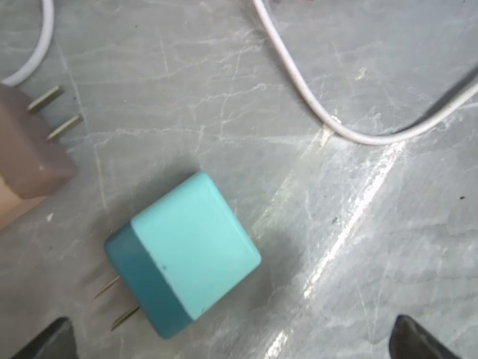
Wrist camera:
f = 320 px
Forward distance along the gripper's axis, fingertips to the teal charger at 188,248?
0.027 m
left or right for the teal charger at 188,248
left
